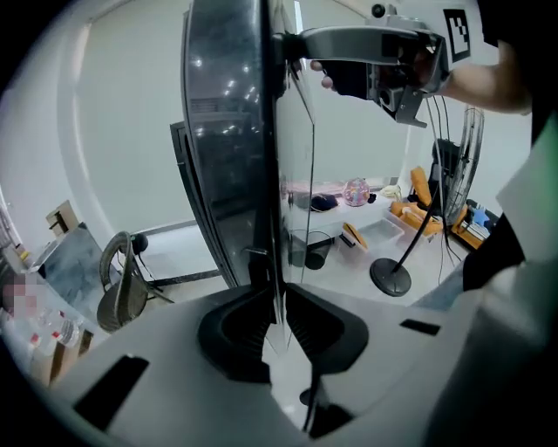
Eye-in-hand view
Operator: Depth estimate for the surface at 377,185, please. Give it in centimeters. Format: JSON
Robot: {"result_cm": 154.8}
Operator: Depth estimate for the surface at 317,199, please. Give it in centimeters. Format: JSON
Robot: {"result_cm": 106.4}
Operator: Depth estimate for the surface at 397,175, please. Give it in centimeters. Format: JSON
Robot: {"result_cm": 143.9}
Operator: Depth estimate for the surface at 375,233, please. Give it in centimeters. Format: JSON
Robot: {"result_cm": 124.1}
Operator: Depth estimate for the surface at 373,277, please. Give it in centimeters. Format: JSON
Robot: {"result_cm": 88.7}
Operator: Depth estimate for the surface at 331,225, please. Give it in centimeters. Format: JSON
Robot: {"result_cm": 108.5}
